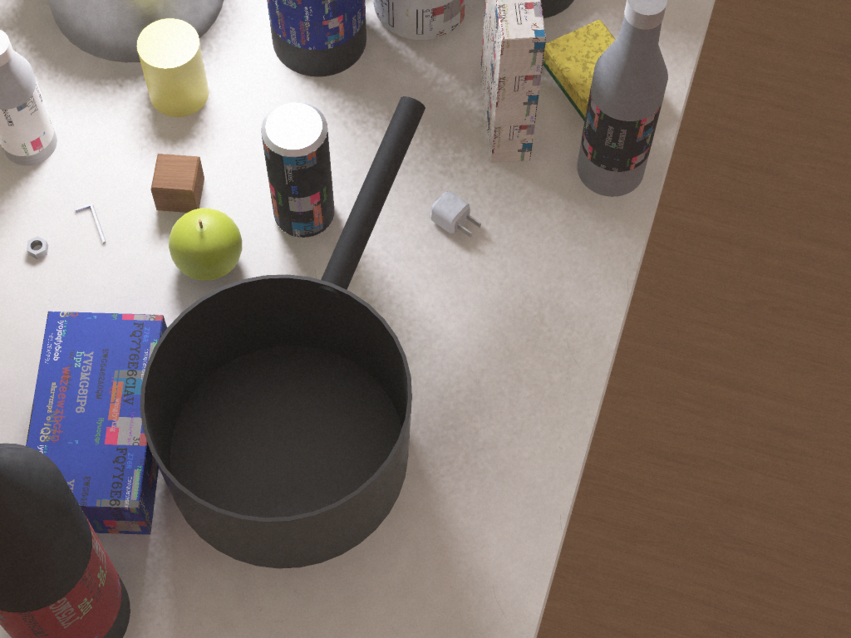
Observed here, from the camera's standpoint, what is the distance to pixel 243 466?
1.19 metres

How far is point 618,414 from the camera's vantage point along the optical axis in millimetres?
2244

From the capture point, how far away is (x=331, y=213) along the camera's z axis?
128.6 cm

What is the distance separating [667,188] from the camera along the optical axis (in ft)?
7.97

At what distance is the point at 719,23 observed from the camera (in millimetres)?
2586

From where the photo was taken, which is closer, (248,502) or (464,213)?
(248,502)

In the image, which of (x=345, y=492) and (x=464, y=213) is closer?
(x=345, y=492)

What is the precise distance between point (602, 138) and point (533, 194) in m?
0.10

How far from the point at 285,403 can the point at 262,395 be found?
0.067 ft

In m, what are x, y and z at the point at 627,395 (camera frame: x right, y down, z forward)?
(0.304, 0.116, 2.259)

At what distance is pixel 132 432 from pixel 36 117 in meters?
0.31

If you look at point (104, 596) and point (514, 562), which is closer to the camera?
point (104, 596)

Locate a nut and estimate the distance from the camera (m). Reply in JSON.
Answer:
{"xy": [36, 242], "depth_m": 1.286}

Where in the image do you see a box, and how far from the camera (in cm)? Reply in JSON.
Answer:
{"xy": [512, 76], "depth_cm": 122.0}

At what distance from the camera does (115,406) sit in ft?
3.79

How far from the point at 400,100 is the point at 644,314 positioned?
119.9 cm

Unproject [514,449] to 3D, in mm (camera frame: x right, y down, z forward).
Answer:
(71, 106, 1206)

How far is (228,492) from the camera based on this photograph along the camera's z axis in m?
1.18

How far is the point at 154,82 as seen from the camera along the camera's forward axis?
4.305 ft
